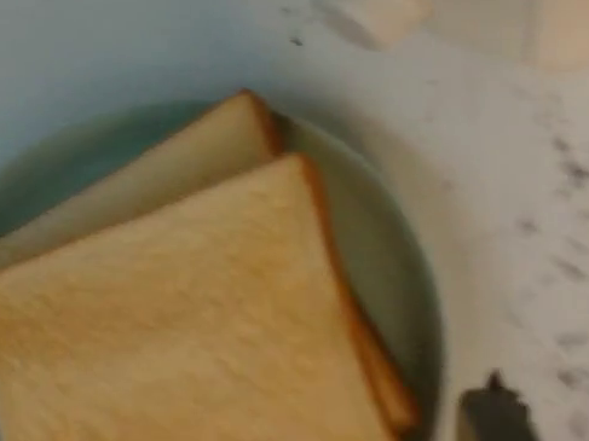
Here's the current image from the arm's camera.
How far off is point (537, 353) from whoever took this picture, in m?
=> 0.328 meters or so.
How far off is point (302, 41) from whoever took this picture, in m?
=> 0.374 meters or so.
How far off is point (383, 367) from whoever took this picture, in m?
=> 0.307 meters or so.
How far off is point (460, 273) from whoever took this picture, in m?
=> 0.339 meters or so.
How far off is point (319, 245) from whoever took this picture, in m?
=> 0.300 meters or so.
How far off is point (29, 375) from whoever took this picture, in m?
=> 0.321 meters or so.
